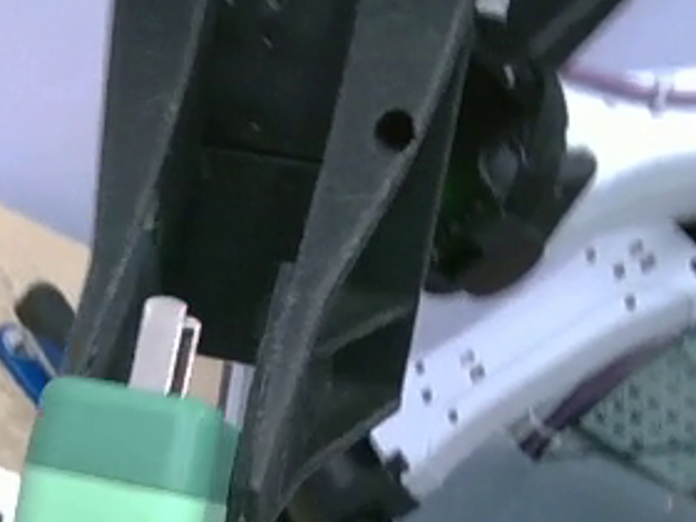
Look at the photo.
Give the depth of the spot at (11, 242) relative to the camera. 73.6 cm.
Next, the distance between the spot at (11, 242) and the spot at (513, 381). 41.3 cm.
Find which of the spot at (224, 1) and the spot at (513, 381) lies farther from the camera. The spot at (513, 381).
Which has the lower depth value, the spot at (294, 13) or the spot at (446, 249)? The spot at (294, 13).
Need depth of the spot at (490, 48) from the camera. 28.6 cm.
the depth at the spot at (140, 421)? 12.9 cm.
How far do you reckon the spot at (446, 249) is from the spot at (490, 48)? 7.2 cm.
